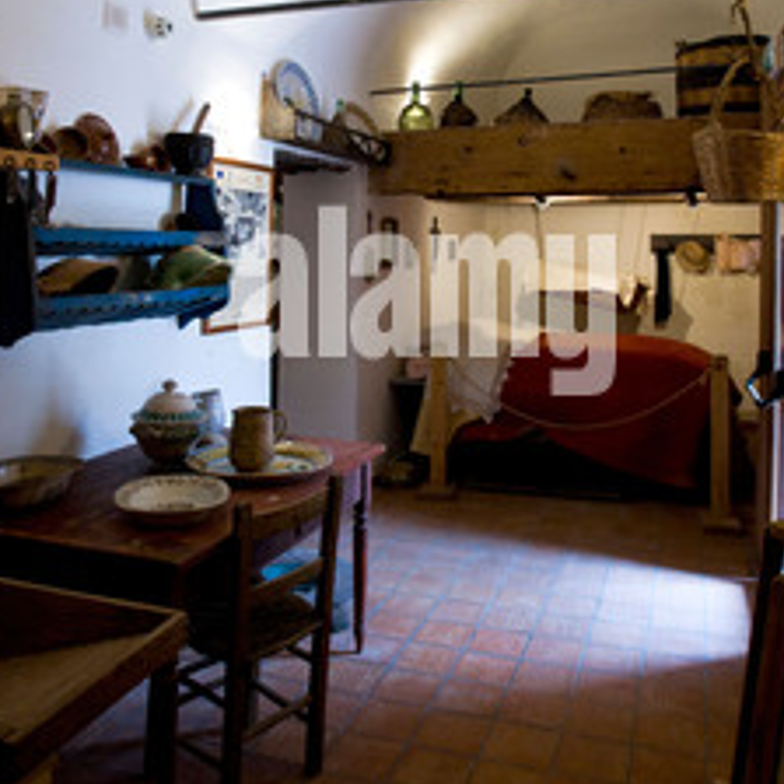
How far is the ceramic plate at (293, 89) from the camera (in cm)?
370.8
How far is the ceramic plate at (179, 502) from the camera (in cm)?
212.3
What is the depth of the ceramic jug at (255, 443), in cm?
236.1
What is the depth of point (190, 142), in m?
2.885
